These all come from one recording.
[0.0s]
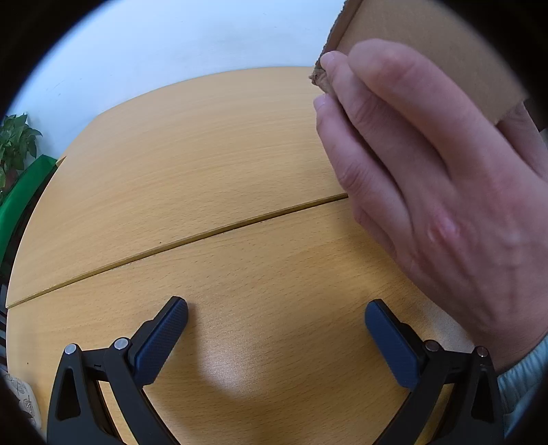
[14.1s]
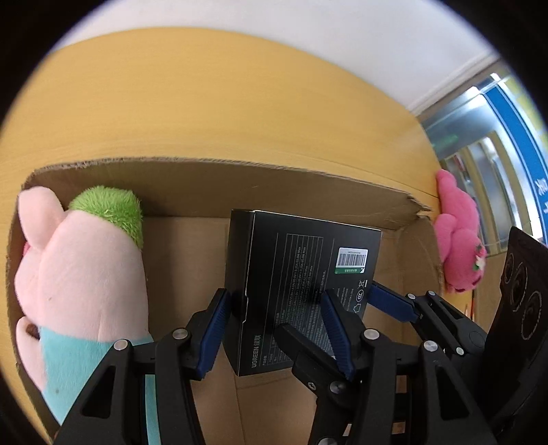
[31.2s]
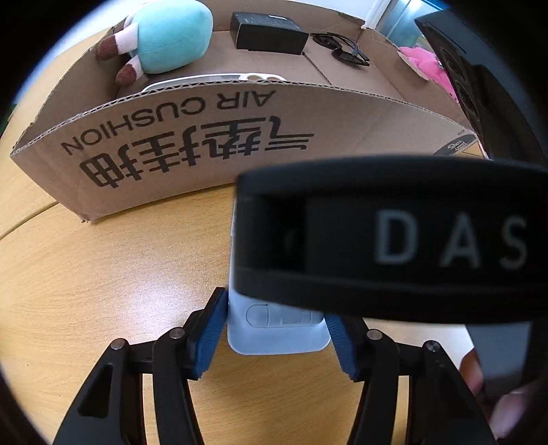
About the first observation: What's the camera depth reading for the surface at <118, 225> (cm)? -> 14.4
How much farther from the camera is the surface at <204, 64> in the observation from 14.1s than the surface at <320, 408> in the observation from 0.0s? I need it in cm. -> 17.1
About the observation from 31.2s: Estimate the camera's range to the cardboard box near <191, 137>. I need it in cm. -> 9.5
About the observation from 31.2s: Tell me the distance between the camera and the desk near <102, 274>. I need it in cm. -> 11.1
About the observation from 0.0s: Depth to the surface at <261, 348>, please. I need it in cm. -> 9.8
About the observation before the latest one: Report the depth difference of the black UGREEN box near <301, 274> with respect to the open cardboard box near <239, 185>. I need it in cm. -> -3.5
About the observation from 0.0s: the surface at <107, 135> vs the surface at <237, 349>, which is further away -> surface at <107, 135>
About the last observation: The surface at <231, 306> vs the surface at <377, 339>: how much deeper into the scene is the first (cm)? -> 3.9
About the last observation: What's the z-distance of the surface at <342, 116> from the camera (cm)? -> 11.8
